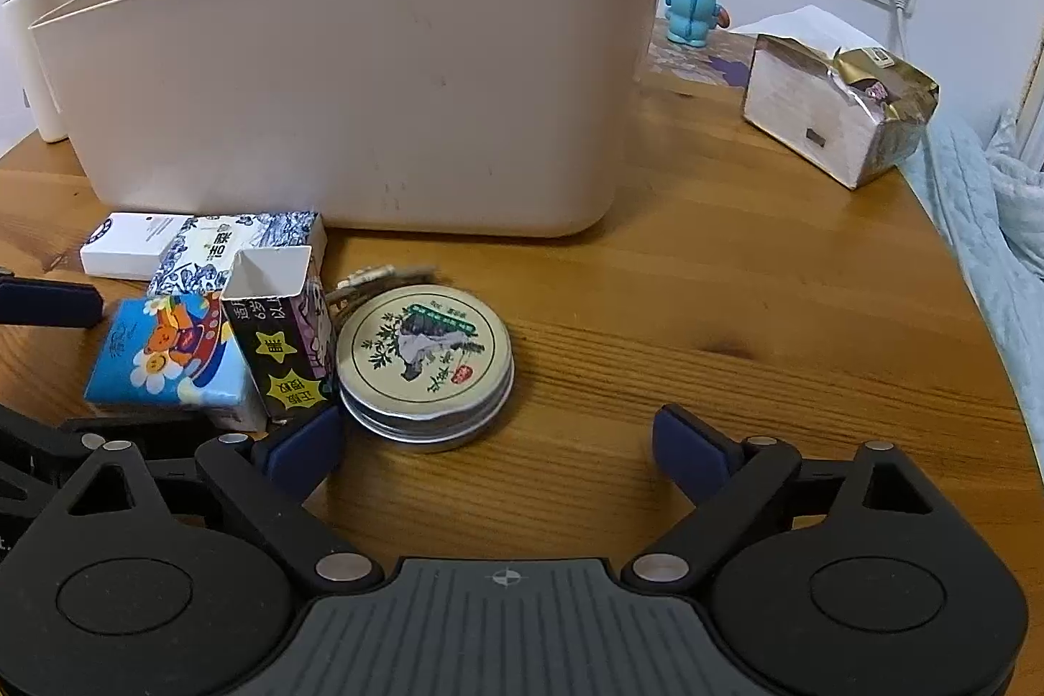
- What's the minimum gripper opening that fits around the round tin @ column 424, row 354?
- About 5.0 centimetres, judging by the image.
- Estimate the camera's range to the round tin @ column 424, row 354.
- Close to 15.3 centimetres.
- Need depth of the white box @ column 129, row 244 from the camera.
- Roughly 19.8 centimetres.
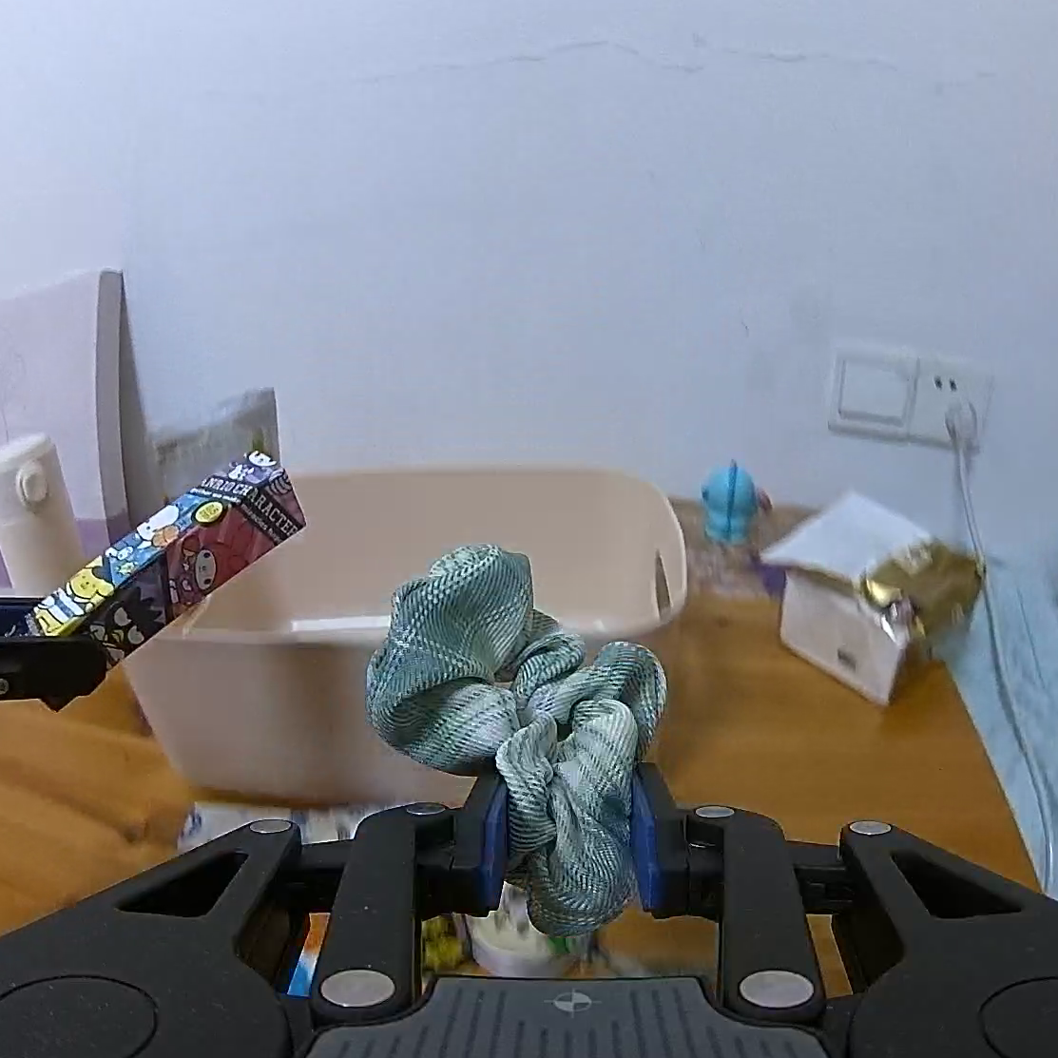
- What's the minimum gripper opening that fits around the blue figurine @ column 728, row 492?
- About 5.3 centimetres, judging by the image.
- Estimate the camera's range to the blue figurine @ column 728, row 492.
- Close to 60.4 centimetres.
